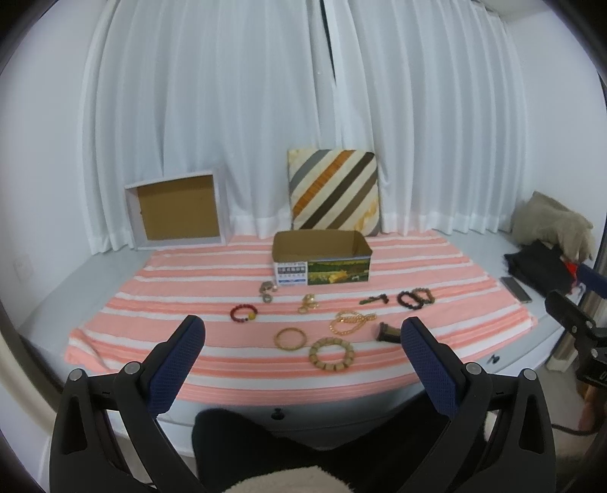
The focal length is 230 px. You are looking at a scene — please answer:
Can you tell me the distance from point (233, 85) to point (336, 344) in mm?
976

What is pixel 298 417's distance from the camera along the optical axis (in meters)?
0.356

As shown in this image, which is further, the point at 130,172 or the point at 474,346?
the point at 130,172

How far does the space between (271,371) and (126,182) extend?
1.006 meters

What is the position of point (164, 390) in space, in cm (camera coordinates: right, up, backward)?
(-4.9, -5.0, -6.2)

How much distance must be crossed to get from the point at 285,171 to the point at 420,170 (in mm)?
614

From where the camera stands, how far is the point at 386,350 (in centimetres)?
43.2

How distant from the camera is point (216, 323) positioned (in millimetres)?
518

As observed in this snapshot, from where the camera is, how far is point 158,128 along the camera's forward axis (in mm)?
778

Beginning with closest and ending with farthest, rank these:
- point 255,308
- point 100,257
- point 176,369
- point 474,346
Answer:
1. point 176,369
2. point 474,346
3. point 255,308
4. point 100,257

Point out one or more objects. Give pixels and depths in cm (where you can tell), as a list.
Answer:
- striped cloth (190, 273): 73.0 cm
- wooden bracelet (331, 353)
- red bead bracelet (244, 313)
- open cardboard box (321, 257)
- gold chain (351, 321)

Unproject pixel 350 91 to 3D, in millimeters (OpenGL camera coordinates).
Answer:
(212, 682, -825)

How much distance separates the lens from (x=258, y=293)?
635 mm

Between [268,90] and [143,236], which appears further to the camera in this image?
[143,236]

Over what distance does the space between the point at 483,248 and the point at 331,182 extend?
0.809 m

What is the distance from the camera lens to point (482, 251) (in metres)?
0.860

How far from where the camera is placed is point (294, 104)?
83.7 centimetres

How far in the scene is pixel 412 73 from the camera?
2.412 feet
